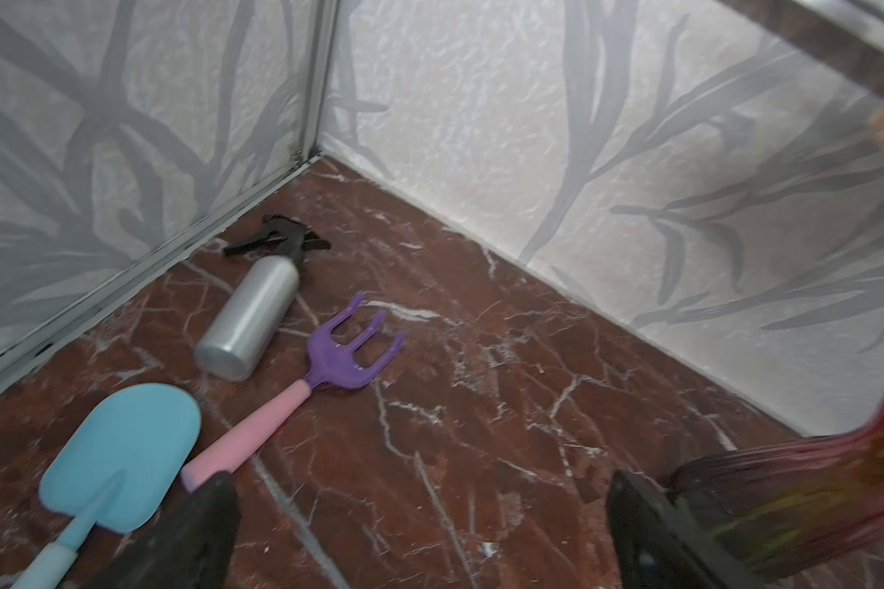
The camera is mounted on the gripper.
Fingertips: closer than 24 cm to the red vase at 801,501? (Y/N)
N
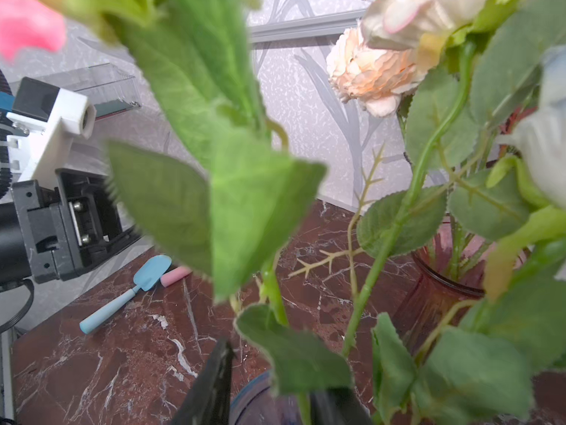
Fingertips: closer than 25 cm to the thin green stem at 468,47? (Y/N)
Y
